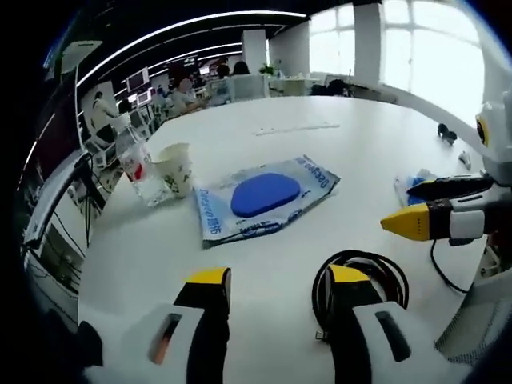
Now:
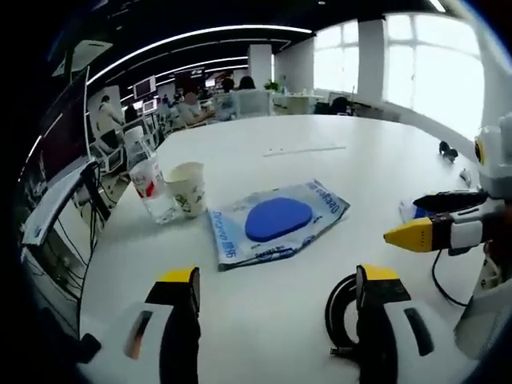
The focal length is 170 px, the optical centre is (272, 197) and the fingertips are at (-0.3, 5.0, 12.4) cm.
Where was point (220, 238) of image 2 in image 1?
[206, 215]
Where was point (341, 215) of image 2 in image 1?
[330, 189]
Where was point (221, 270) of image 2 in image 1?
[206, 247]
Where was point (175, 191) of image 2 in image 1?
[163, 172]
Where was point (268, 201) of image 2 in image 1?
[255, 177]
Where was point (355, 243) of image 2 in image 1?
[346, 218]
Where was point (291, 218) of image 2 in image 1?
[278, 192]
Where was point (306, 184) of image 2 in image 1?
[295, 159]
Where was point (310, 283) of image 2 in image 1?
[296, 260]
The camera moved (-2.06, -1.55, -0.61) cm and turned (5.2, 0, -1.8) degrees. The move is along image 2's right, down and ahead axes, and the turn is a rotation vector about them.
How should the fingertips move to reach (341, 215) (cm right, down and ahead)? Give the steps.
Same point in image 1: (330, 189)
Lens distortion: too large to triangulate
Depth by eye ≈ 26.1 cm
Right of the camera ≈ 11.2 cm
Down from the camera ≈ 2.9 cm
Offset = (right, down, depth) - fingertips = (11.2, 2.9, 26.1) - (-0.3, 5.0, 12.4) = (11.5, -2.1, 13.7) cm
Between the fingers? no
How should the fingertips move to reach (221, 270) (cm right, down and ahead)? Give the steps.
Same point in image 1: (206, 247)
Lens distortion: small
Corrected for the turn = (206, 247) rotated by (-5.2, 0, 1.8) degrees = (202, 262)
Disparity in x = 202 - 221 = -19 px
Pixels from centre = 202 - 272 = -70 px
Depth = (focal length · move right - pixels from centre · move ahead) / disparity = (170 · (-2.06) - (-70) · (-0.61)) / (-19) = (-350.2 - 42.7) / (-19) = -392.9 / (-19) = 20.7 cm
Right of the camera ≈ -7.0 cm
Down from the camera ≈ 9.9 cm
Offset = (right, down, depth) - fingertips = (-7.0, 9.9, 20.7) - (-0.3, 5.0, 12.4) = (-6.7, 4.9, 8.3) cm
Between the fingers? no
